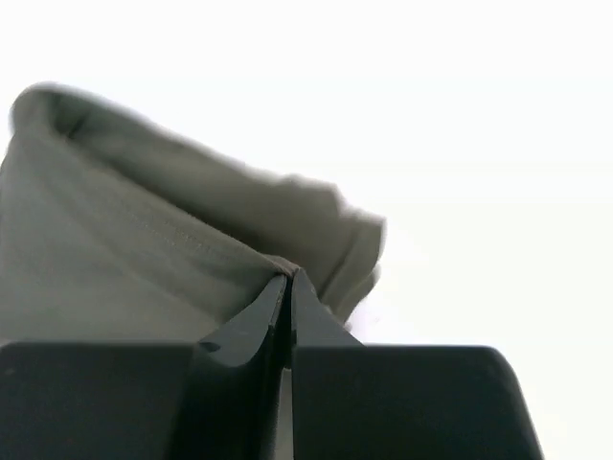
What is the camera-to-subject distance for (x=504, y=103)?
0.27m

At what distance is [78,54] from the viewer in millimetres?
249

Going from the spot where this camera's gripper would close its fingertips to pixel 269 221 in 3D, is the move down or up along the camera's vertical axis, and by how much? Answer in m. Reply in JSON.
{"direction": "up", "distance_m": 0.025}

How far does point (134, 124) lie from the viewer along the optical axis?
0.705ft

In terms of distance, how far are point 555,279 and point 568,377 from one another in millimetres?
93

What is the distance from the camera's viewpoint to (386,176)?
275 millimetres

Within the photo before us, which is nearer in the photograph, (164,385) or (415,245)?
(164,385)

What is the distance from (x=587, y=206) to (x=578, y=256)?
40 mm

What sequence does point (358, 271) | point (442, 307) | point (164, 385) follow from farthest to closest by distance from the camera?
point (442, 307)
point (358, 271)
point (164, 385)

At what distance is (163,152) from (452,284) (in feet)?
0.75

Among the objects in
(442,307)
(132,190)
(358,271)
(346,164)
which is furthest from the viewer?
(442,307)

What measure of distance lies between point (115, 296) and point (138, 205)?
0.06 m

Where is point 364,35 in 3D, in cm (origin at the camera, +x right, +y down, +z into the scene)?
(3.9, -13.6, 25.3)

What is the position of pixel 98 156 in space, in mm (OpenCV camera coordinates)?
(-119, -45, 212)

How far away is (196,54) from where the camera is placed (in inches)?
9.91

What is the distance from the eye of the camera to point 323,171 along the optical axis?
0.27m

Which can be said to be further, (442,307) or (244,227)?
(442,307)

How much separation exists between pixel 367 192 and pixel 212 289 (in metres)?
0.14

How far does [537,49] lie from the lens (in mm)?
258

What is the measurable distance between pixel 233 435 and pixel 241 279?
12.7cm

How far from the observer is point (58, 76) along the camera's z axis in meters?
0.25

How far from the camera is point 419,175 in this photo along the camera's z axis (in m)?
0.28

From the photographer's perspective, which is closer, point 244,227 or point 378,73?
point 244,227

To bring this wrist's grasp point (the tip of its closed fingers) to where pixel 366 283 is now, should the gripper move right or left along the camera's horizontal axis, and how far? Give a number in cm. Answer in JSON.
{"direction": "right", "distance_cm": 4.6}

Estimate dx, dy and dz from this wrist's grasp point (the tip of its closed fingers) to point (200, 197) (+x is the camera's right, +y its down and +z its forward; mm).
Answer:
(-53, -38, 61)

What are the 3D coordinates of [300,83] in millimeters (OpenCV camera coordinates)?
(-5, -105, 258)

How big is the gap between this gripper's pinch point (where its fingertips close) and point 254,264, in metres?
0.03
